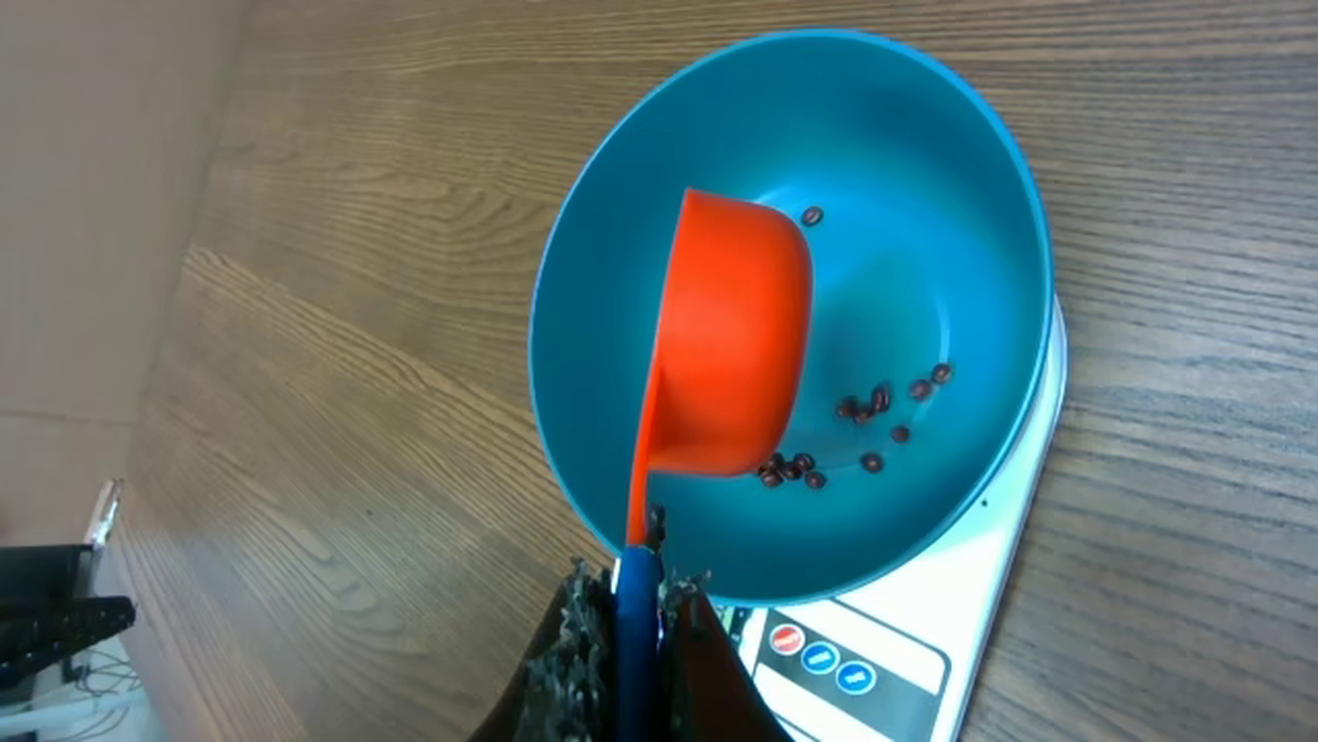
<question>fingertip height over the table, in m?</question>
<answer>0.188 m</answer>
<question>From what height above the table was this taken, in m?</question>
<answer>0.268 m</answer>
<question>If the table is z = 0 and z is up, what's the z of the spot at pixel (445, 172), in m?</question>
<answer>0.000 m</answer>
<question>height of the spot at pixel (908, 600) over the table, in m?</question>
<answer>0.023 m</answer>
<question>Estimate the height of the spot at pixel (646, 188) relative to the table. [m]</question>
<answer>0.082 m</answer>
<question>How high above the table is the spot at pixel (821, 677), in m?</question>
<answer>0.018 m</answer>
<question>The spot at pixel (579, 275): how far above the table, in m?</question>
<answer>0.090 m</answer>
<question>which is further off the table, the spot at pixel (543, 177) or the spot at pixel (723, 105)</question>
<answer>the spot at pixel (723, 105)</answer>
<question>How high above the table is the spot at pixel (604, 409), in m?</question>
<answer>0.075 m</answer>
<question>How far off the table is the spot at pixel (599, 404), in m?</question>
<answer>0.076 m</answer>
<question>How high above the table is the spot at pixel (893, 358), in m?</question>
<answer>0.031 m</answer>
